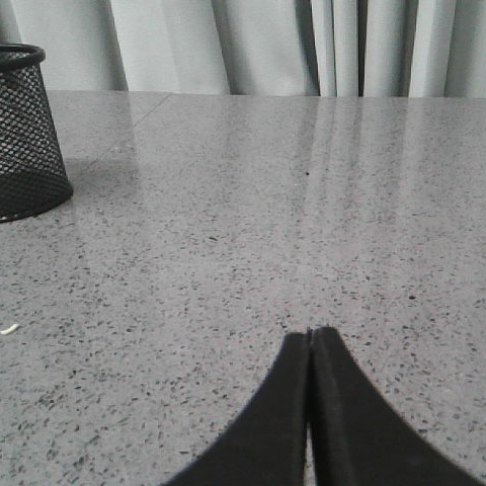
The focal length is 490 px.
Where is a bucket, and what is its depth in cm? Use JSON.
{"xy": [21, 132], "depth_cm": 30.6}
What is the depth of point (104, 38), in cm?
62.2
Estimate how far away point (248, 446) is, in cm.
7.0
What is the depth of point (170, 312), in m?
0.241
